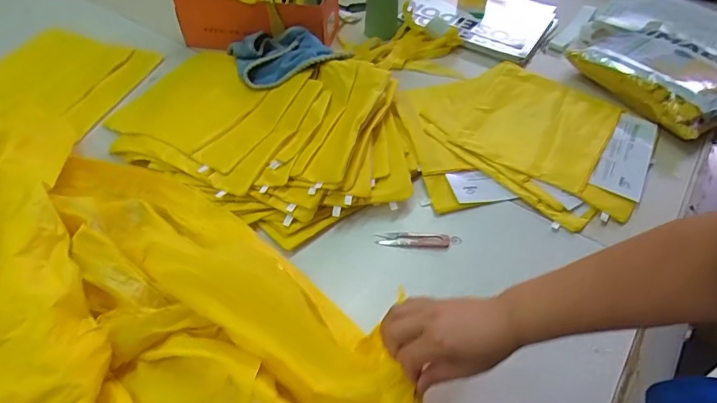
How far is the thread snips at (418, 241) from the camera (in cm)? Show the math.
Edges: (376, 237), (461, 241)
Physical size ~ 11.9 cm
Apparent size = sqrt((461 - 376)**2 + (241 - 237)**2) = 85 px
Focal length ~ 470 px
Distance from the camera = focal length * physical size / apparent size = 470 * 11.9 / 85 = 65.8 cm
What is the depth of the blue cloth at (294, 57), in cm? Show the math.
Edges: (251, 88), (342, 52)
Physical size ~ 18.5 cm
Apparent size = sqrt((342 - 251)**2 + (88 - 52)**2) = 98 px
Distance from the camera = focal length * physical size / apparent size = 470 * 18.5 / 98 = 88.7 cm
